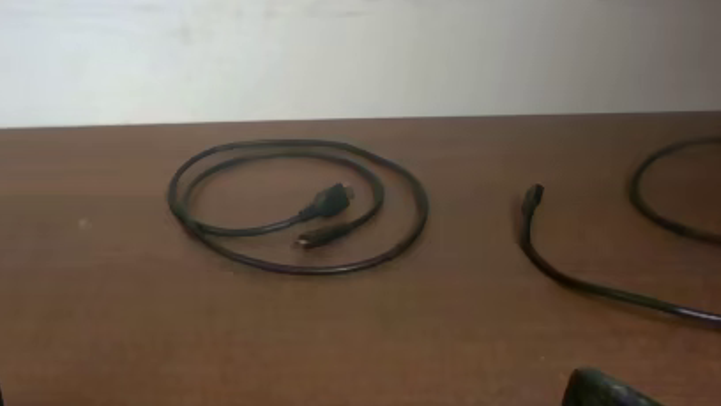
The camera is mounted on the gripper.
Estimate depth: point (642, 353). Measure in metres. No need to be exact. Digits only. 0.36
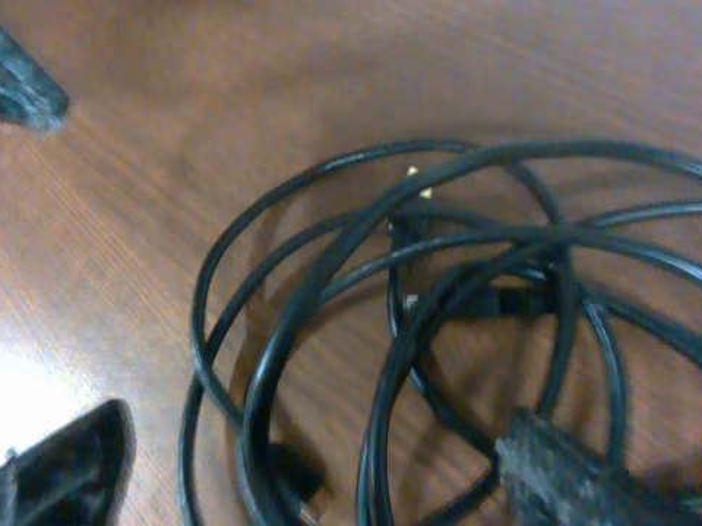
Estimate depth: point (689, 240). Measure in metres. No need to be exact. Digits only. 0.18
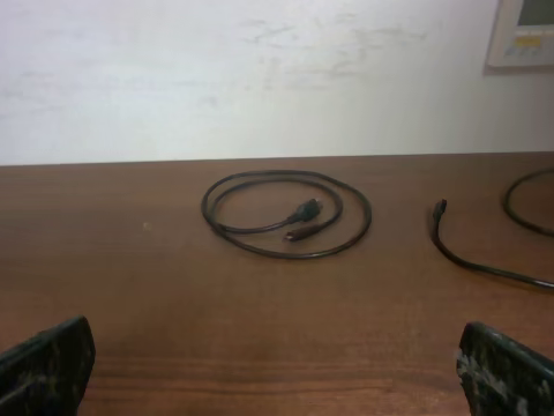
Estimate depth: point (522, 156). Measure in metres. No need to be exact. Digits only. 0.62
